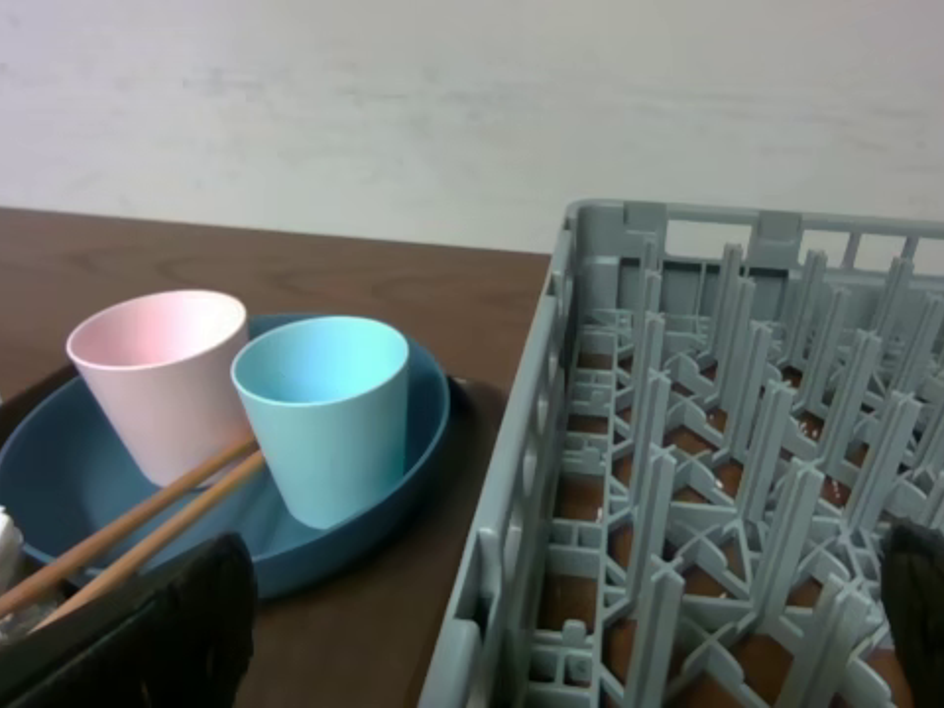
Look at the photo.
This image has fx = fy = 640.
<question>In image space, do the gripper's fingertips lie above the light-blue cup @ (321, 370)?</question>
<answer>no</answer>
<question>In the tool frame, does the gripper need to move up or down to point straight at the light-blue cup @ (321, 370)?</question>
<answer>down</answer>
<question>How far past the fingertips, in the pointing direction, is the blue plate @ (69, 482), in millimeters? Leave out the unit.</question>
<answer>178</answer>
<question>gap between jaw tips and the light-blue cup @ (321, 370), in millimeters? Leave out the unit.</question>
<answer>249</answer>
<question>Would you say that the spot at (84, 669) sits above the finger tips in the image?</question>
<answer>no</answer>
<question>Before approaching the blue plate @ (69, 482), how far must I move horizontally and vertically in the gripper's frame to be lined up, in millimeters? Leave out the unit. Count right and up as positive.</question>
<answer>(-236, -114)</answer>
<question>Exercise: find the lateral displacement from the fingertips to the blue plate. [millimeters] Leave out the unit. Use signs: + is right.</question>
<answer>-236</answer>
